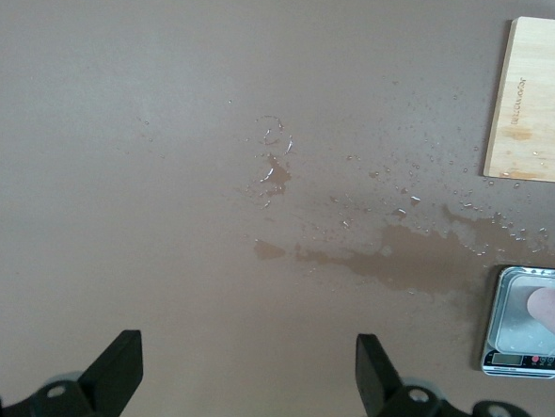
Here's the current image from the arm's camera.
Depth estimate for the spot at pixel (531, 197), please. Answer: 61.4 centimetres.
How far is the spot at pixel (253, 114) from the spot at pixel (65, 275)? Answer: 41.1 centimetres
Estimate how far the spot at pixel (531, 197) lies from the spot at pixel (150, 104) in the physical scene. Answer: Looks like 64.0 centimetres.
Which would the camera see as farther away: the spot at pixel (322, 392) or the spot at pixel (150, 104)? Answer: I'd go with the spot at pixel (322, 392).
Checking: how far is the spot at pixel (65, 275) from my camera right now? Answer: That's 60.0 centimetres.
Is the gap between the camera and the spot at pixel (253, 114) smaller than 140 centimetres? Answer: yes
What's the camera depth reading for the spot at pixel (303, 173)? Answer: It's about 59.0 centimetres away.
